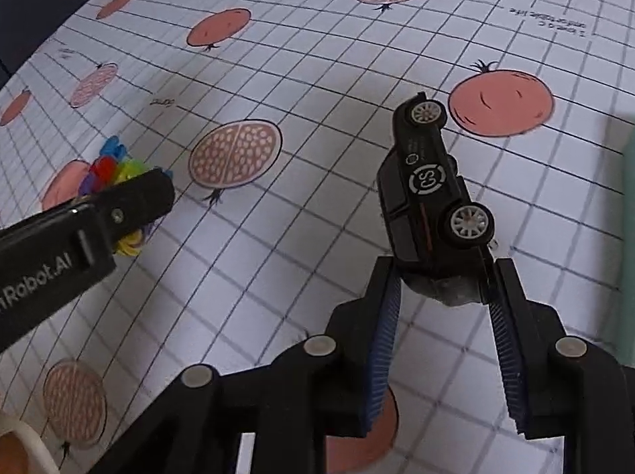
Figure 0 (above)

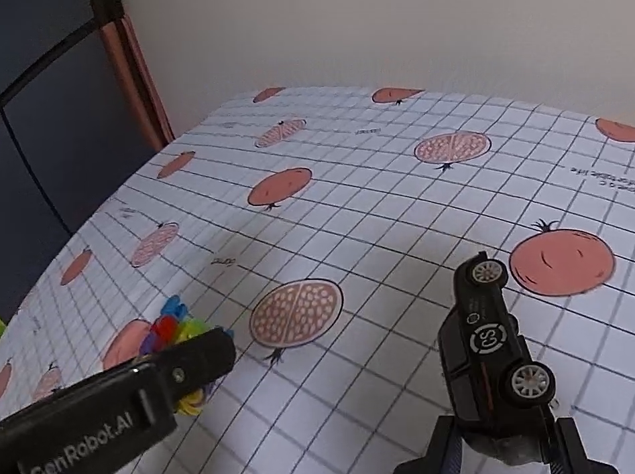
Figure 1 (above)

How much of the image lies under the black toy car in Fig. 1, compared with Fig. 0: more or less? Less
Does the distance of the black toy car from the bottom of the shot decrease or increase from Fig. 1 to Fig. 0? Increase
